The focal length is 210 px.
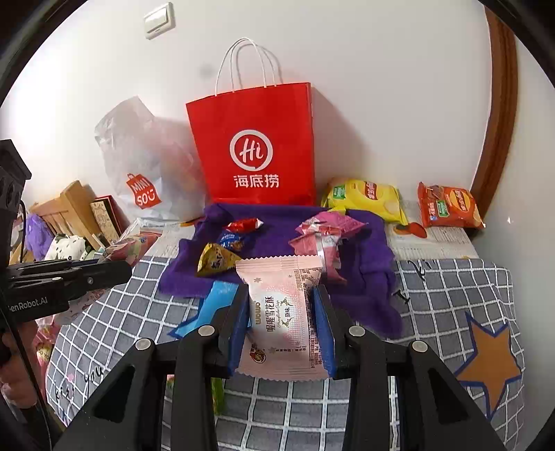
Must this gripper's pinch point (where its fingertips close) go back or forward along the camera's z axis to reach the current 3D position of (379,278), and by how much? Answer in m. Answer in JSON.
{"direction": "forward", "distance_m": 0.152}

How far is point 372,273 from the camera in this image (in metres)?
0.300

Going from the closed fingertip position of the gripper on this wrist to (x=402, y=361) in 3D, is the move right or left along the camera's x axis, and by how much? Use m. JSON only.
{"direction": "right", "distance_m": 0.043}

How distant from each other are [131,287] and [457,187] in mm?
812

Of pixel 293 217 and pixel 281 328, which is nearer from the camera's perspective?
pixel 281 328

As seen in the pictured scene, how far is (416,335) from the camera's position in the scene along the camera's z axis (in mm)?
231

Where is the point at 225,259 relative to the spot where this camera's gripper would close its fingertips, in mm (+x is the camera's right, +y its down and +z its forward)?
(-91, 2, 207)

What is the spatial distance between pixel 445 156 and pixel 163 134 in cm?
65.6

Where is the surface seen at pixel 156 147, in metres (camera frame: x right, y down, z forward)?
(-0.256, -0.181, 0.358)

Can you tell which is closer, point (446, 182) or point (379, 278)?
point (379, 278)

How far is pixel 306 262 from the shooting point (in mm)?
125

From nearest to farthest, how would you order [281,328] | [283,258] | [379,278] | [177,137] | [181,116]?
[281,328] → [283,258] → [379,278] → [181,116] → [177,137]

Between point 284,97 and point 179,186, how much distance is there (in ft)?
0.938

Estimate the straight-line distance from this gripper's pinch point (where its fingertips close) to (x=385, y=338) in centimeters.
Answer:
20.6

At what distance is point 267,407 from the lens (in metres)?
0.192

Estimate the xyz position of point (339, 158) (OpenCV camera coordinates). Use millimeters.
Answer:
(133, -179, 458)

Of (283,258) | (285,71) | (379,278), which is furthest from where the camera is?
(285,71)

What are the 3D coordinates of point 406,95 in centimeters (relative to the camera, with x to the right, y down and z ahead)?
(26.2, -29.4, 32.2)

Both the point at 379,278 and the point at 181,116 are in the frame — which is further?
the point at 181,116

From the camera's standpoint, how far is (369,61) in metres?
0.290

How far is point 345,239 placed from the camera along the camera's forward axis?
14.09 inches

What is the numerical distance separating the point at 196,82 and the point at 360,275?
1.696ft

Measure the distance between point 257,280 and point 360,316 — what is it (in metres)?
0.207

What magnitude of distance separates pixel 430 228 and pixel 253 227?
390 mm

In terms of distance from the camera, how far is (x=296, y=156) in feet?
1.195

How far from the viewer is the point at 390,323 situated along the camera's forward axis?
24.5 centimetres

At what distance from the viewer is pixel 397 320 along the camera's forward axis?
24.7 centimetres
